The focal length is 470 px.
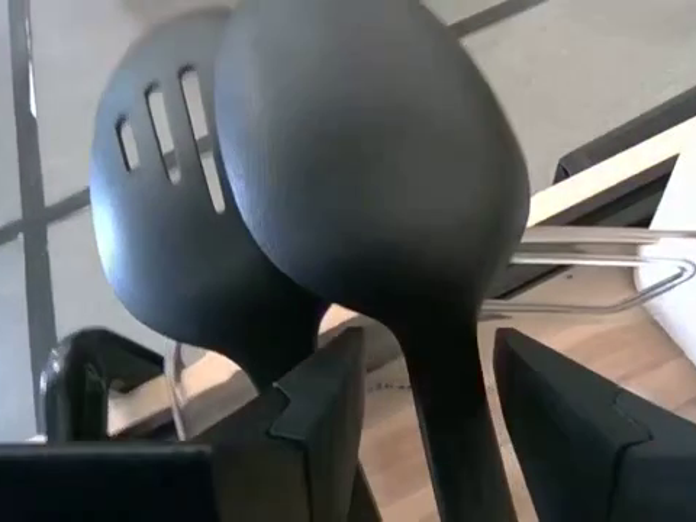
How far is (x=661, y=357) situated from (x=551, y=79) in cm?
138.6

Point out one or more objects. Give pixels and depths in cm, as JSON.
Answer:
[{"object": "black slotted spatula", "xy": [160, 218], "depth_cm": 11.4}]

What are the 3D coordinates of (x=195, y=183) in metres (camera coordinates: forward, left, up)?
(0.112, 0.035, 0.018)

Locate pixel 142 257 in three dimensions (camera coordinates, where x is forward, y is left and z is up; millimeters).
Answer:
(115, 48, 1)

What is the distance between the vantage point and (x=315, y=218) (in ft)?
0.296

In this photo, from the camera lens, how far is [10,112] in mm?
1798

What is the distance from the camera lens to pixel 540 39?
4.689 feet

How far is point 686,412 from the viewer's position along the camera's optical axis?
0.560ft

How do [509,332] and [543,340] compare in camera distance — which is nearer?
[509,332]

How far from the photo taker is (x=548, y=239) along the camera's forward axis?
0.201m

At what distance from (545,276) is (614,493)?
0.162 meters

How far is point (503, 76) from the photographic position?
1.391 m

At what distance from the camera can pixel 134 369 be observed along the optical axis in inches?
9.03

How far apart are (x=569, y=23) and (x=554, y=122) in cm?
42.3

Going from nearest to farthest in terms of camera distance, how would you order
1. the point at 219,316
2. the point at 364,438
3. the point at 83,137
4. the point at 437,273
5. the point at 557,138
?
1. the point at 437,273
2. the point at 219,316
3. the point at 364,438
4. the point at 557,138
5. the point at 83,137

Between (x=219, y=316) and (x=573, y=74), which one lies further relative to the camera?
(x=573, y=74)

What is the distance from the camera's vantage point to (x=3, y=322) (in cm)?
137.5

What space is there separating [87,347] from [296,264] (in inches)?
6.20
